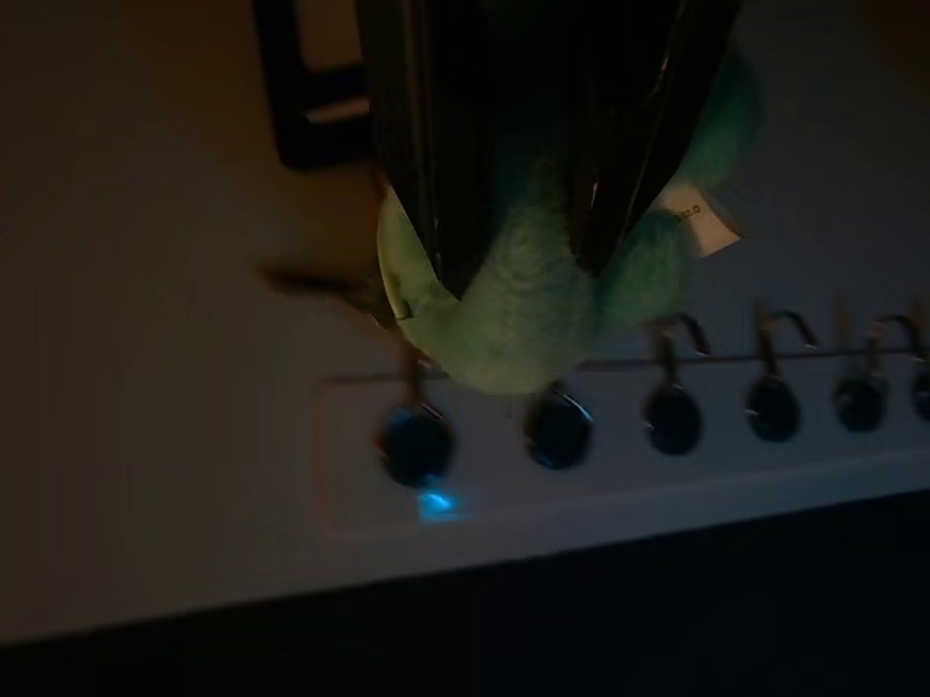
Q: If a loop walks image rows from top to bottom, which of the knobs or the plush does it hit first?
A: the plush
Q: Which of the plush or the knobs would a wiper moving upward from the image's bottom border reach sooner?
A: the knobs
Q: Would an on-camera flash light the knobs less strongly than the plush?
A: yes
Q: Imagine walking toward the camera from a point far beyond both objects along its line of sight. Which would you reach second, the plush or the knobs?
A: the plush
